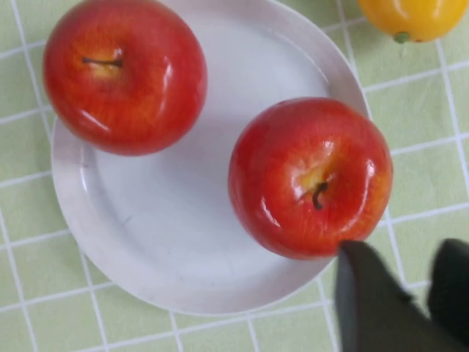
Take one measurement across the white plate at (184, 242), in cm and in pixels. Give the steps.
True span ~ 18.7 cm
Edges: (112, 280), (330, 39)
Apparent span = sqrt((330 - 112)**2 + (280 - 39)**2) = 325 px
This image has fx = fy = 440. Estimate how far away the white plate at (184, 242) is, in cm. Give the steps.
Depth = focal length * true span / apparent span = 440 * 18.7 / 325 = 25.3 cm
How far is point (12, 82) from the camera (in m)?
0.291
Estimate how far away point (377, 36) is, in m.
0.257
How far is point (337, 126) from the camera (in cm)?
19.5
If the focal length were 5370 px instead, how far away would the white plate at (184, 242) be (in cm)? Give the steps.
Depth = focal length * true span / apparent span = 5370 * 18.7 / 325 = 309.0 cm
